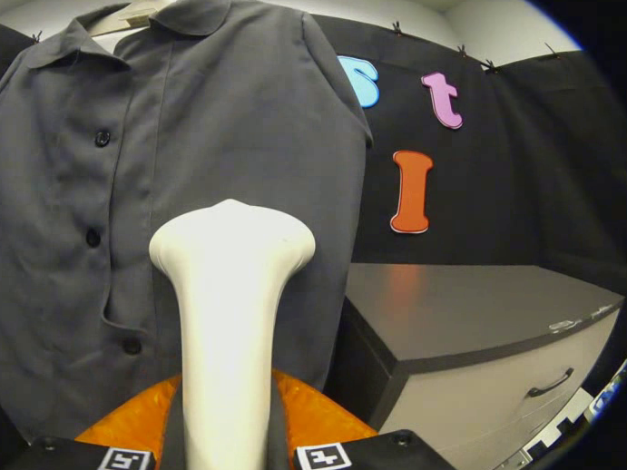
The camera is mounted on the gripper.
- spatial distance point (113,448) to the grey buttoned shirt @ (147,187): 0.20 m
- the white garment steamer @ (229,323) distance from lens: 0.11 m
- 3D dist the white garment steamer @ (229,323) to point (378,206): 0.95 m
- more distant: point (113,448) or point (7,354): point (7,354)
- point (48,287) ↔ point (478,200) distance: 1.32 m
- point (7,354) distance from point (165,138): 0.29 m
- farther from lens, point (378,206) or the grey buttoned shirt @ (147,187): point (378,206)
